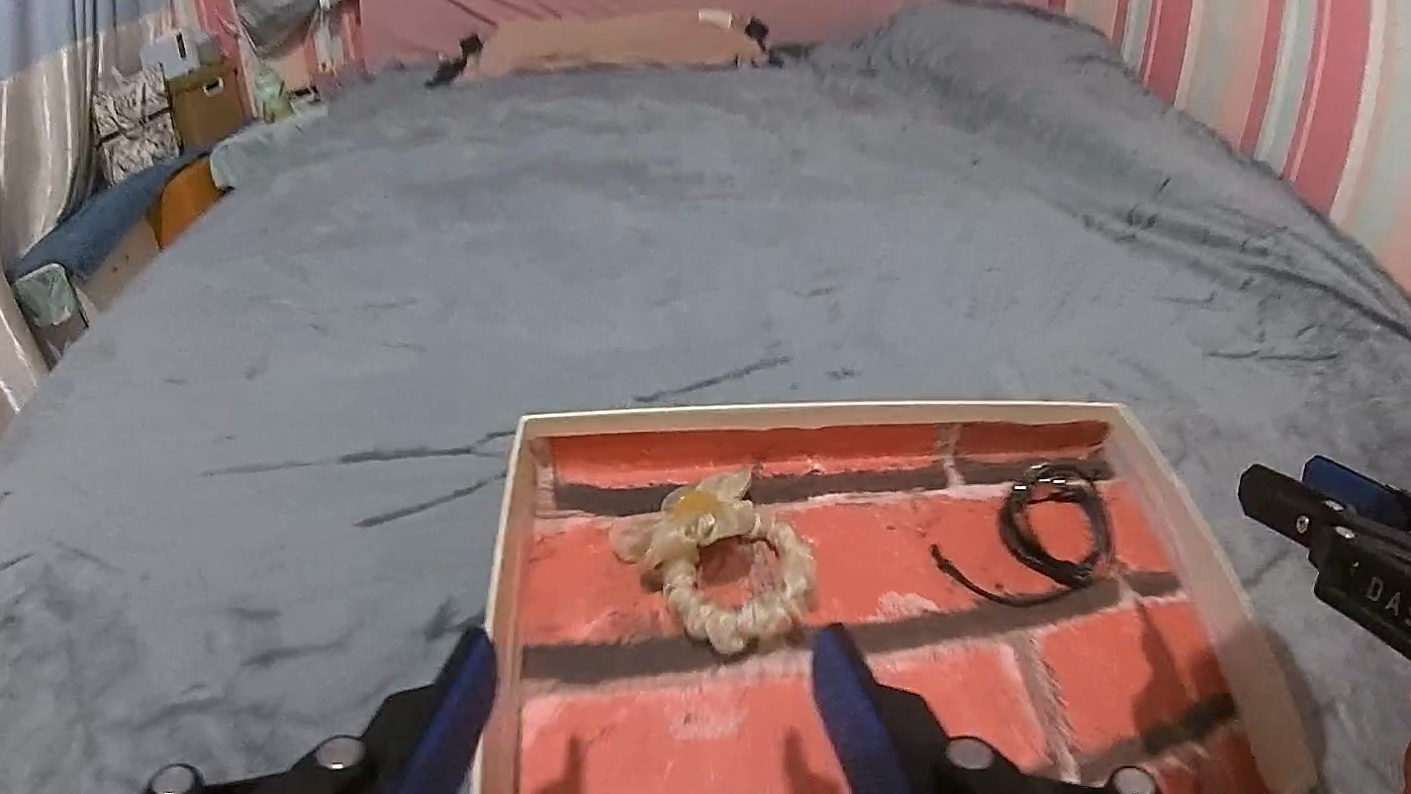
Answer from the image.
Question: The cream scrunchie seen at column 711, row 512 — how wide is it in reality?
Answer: Somewhere near 2.8 in.

